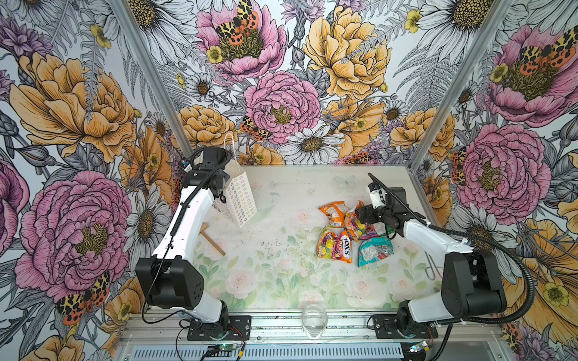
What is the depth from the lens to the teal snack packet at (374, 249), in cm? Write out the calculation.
Edges: (370, 237), (377, 261)
Physical span ~ 9.2 cm
Span in pixels = sqrt((377 - 370)**2 + (261 - 237)**2) = 25 px
Focal length ~ 230 px
Distance = focal length * physical span / span in pixels = 230 * 9.2 / 25 = 84.6 cm
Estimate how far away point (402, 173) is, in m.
1.234
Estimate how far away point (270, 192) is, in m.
1.130
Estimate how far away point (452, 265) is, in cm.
45.5
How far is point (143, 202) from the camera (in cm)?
85.7
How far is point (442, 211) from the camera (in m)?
1.049
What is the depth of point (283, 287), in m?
0.840
